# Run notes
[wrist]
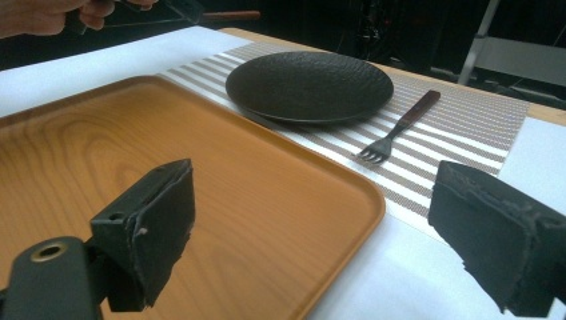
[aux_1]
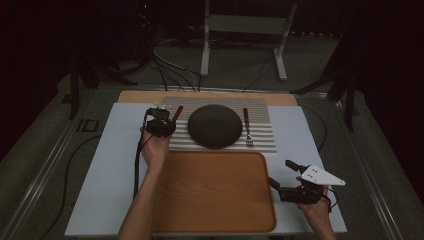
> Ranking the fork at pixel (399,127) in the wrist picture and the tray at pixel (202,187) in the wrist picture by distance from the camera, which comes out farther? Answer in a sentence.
Of the fork at pixel (399,127) in the wrist picture and the tray at pixel (202,187) in the wrist picture, the camera is farther from the fork.
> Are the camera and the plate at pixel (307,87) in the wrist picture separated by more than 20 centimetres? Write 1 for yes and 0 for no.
1
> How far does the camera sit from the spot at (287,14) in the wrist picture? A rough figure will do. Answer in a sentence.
The estimated depth of the spot at (287,14) in the wrist picture from the camera is 170 centimetres.
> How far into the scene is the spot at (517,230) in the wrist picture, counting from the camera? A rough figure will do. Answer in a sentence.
The distance from the camera to the spot at (517,230) in the wrist picture is 6 centimetres.
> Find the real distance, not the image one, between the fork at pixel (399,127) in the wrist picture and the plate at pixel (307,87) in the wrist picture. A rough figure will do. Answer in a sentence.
A straight line from the fork at pixel (399,127) in the wrist picture to the plate at pixel (307,87) in the wrist picture would be 13 centimetres long.
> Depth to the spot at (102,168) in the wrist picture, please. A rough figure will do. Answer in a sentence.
From the lens, the spot at (102,168) in the wrist picture is about 27 centimetres away.
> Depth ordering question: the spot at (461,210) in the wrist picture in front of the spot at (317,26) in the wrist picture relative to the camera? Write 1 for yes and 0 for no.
1
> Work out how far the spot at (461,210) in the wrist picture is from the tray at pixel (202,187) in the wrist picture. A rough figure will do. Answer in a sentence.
The segment joining the spot at (461,210) in the wrist picture and the tray at pixel (202,187) in the wrist picture has a length of 21 centimetres.
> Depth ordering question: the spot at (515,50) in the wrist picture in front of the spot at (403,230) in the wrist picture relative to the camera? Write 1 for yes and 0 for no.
0
